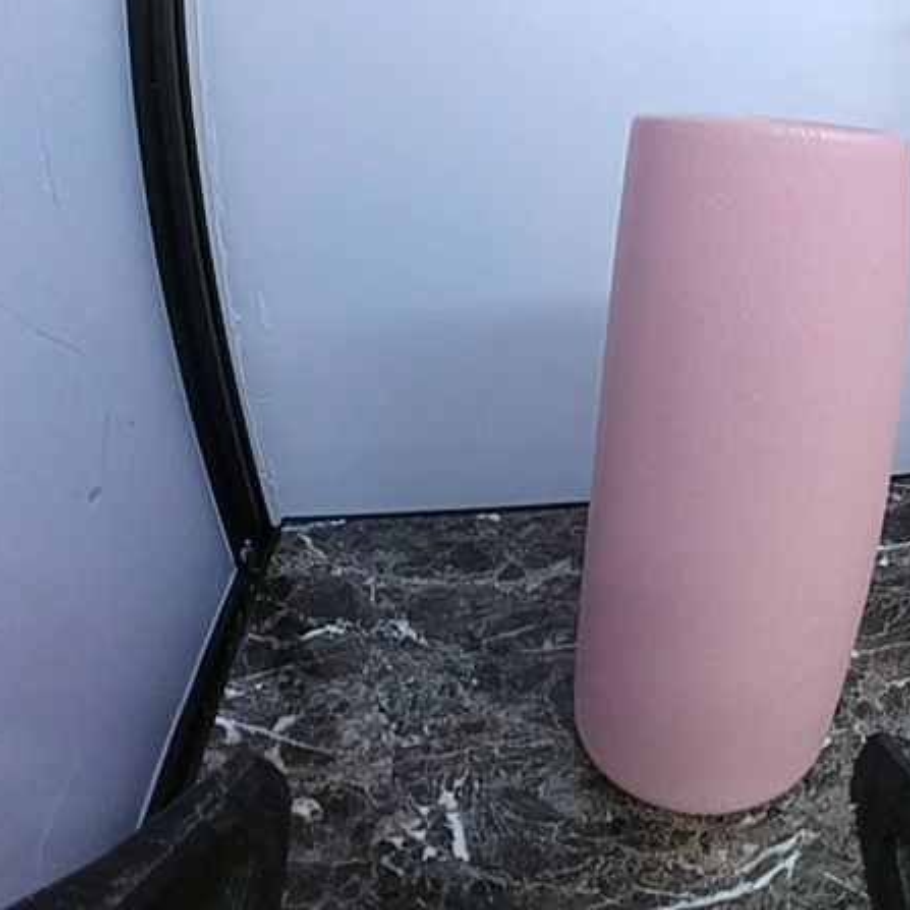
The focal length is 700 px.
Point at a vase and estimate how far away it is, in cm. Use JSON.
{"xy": [758, 334], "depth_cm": 18.1}
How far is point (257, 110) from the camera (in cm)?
38.9
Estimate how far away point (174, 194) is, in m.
0.379
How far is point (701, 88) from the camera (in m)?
0.403
